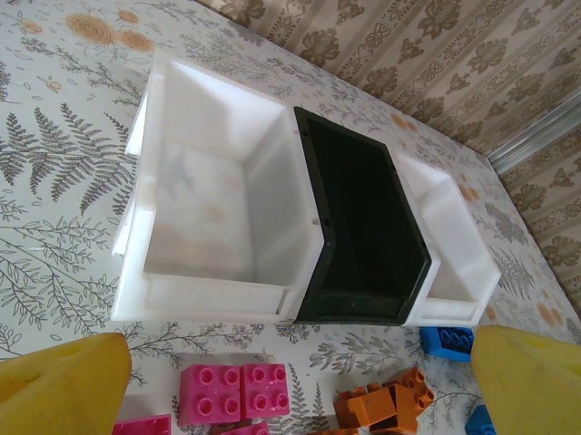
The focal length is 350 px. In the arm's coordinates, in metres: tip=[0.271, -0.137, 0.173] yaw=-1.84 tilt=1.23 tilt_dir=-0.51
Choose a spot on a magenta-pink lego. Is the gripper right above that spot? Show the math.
Magenta-pink lego: pixel (265, 393)
Going straight down, the gripper lands at: (154, 428)
Offset right in the picture ≈ 0.066 m
Offset up in the picture ≈ 0.025 m
Picture right, in the arm's axes = (cos(yaw), sin(yaw)) = (cos(-1.84), sin(-1.84)) = (-0.266, -0.964)
Picture up, in the arm's axes = (-sin(yaw), cos(yaw)) = (0.964, -0.266)
Move = offset right × picture right + offset up × picture up = 0.066 × (-0.266, -0.964) + 0.025 × (0.964, -0.266) = (0.007, -0.070) m
New position = tip + move = (0.271, -0.137) + (0.007, -0.070) = (0.278, -0.207) m
Length of the move = √(0.007² + (-0.070)²) = 0.070 m
Lined up (within 0.02 m)? 0.070 ≥ 0.02, so no
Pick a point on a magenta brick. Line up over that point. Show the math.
Magenta brick: pixel (158, 421)
Going straight down, the gripper lands at: (154, 428)
Offset right in the picture ≈ 0.001 m
Offset up in the picture ≈ 0.002 m
Picture right, in the arm's axes = (cos(yaw), sin(yaw)) = (cos(-1.84), sin(-1.84)) = (-0.266, -0.964)
Picture up, in the arm's axes = (-sin(yaw), cos(yaw)) = (0.964, -0.266)
Move = offset right × picture right + offset up × picture up = 0.001 × (-0.266, -0.964) + 0.002 × (0.964, -0.266) = (0.002, -0.001) m
New position = tip + move = (0.271, -0.137) + (0.002, -0.001) = (0.273, -0.138) m
Length of the move = √(0.002² + (-0.001)²) = 0.002 m
Lined up to begin with (within 0.02 m)? 0.002 < 0.02, so yes
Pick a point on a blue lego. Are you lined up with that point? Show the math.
Blue lego: pixel (450, 343)
Going straight down, the gripper lands at: (154, 428)
Offset right in the picture ≈ 0.276 m
Offset up in the picture ≈ 0.099 m
Picture right, in the arm's axes = (cos(yaw), sin(yaw)) = (cos(-1.84), sin(-1.84)) = (-0.266, -0.964)
Picture up, in the arm's axes = (-sin(yaw), cos(yaw)) = (0.964, -0.266)
Move = offset right × picture right + offset up × picture up = 0.276 × (-0.266, -0.964) + 0.099 × (0.964, -0.266) = (0.022, -0.292) m
New position = tip + move = (0.271, -0.137) + (0.022, -0.292) = (0.293, -0.429) m
Length of the move = √(0.022² + (-0.292)²) = 0.293 m
Lined up (within 0.02 m)? 0.293 ≥ 0.02, so no
